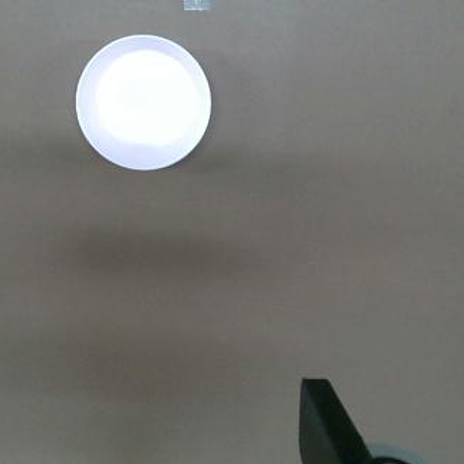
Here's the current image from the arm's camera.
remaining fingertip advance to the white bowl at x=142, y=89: 37.2 cm
